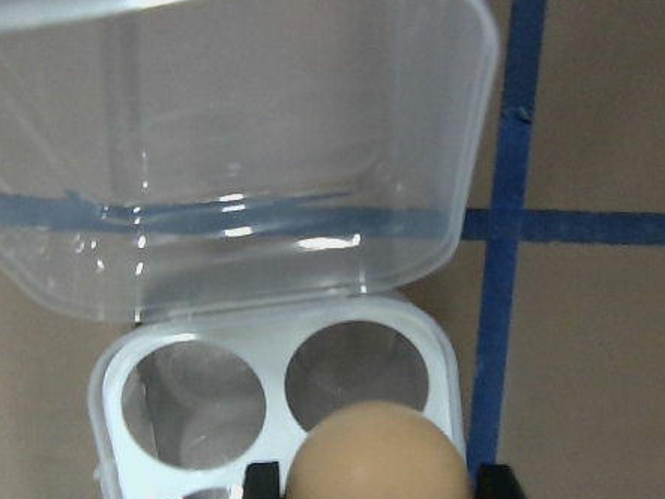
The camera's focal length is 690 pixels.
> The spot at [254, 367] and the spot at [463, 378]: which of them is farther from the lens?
That would be the spot at [463, 378].
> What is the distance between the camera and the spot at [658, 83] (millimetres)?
It's 208 mm away.
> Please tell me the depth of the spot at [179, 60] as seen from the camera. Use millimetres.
Approximately 201 mm.
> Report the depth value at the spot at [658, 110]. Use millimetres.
I'd say 209 mm.
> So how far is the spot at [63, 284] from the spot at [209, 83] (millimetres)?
About 78 mm apart.
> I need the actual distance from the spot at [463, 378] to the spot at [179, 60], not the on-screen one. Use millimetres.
131 mm
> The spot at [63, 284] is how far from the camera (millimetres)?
Its depth is about 215 mm.
